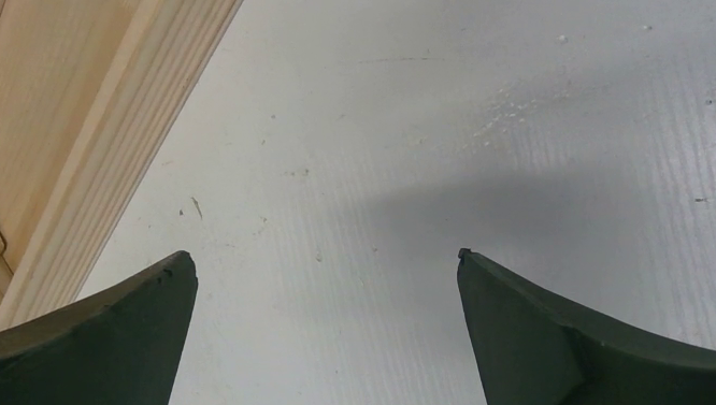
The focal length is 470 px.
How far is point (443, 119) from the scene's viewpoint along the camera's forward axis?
0.764 feet

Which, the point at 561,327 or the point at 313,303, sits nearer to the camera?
the point at 561,327

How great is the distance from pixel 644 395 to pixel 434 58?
0.195 m

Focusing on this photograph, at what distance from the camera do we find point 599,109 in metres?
0.205

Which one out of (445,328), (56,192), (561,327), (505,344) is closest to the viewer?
(561,327)

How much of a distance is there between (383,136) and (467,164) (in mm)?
46

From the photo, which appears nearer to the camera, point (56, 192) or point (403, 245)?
point (403, 245)

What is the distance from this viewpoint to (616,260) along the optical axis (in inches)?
8.11

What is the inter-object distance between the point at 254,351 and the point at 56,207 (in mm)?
161

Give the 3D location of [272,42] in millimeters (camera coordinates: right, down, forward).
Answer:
(-50, -94, 272)

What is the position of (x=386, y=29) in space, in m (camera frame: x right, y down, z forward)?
(0.015, -0.090, 0.242)

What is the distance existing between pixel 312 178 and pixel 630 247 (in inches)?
6.27

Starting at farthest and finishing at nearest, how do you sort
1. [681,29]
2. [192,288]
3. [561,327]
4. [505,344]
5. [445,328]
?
[445,328], [681,29], [192,288], [505,344], [561,327]

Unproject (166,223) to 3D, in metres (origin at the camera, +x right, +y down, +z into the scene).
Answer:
(-0.135, 0.015, 0.320)

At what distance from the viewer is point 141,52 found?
251 millimetres

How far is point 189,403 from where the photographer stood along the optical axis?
32.3cm

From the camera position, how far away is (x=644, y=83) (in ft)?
0.648

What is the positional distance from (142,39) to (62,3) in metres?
0.164

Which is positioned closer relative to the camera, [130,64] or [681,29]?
[681,29]

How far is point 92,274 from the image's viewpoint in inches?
14.33

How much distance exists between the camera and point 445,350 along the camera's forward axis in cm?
24.0

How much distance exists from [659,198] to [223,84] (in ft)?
0.788

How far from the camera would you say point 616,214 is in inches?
8.06
